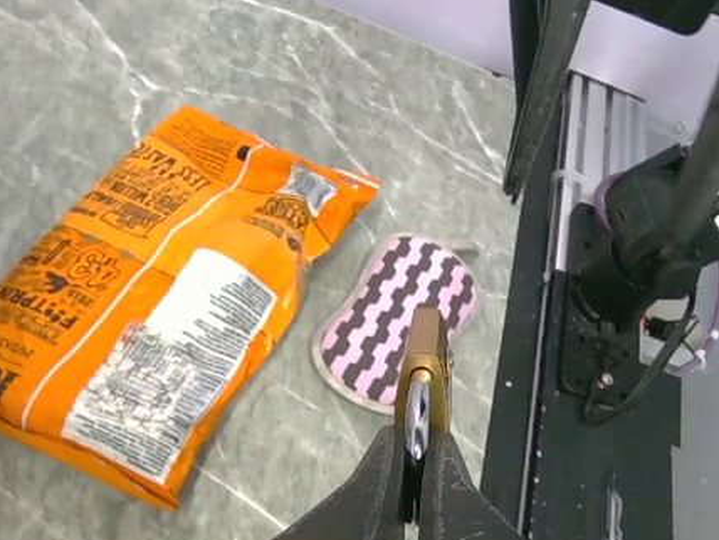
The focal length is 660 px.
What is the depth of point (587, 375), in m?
0.523
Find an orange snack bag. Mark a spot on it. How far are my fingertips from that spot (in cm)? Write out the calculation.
Where the fingertips would meet: pixel (423, 446), depth ≈ 14.9 cm
Orange snack bag: pixel (106, 355), depth ≈ 38.3 cm
Forward = object depth - fingertip depth = 38.3 - 14.9 = 23.4 cm
Right of the fingertips ≈ -19.5 cm
Down from the fingertips ≈ -2.5 cm
Total distance = sqrt(forward^2 + right^2 + down^2) = sqrt(23.4^2 + (-19.5)^2 + (-2.5)^2) = 30.6 cm
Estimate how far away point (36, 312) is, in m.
0.379
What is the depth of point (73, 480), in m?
0.377
